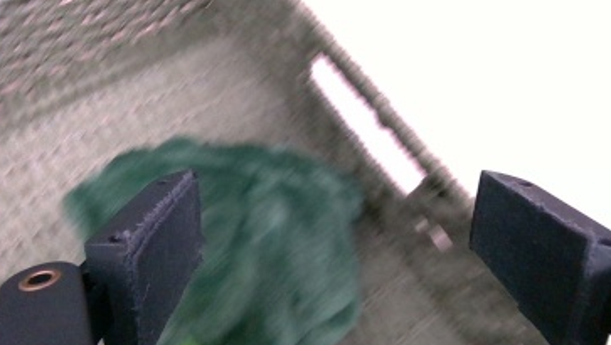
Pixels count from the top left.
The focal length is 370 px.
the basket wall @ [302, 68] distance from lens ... 19.9cm.
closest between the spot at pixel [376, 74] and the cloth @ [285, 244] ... The cloth @ [285, 244].
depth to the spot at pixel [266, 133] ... 26.1cm.
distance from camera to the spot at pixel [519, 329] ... 15.5cm.
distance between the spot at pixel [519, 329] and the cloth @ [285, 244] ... 10.6cm.
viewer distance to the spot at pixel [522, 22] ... 31.0cm.
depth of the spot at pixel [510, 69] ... 29.1cm.
